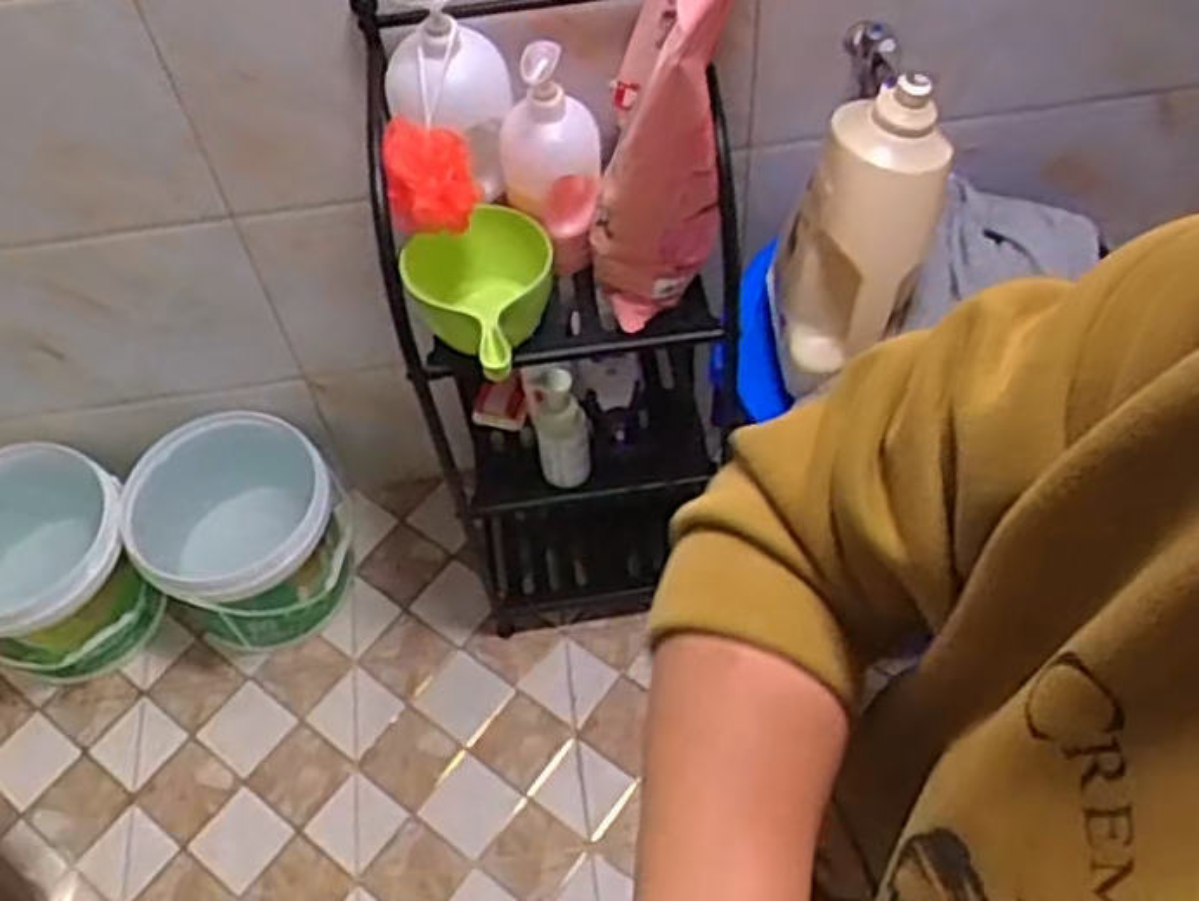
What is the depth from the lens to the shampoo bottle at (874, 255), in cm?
110.7
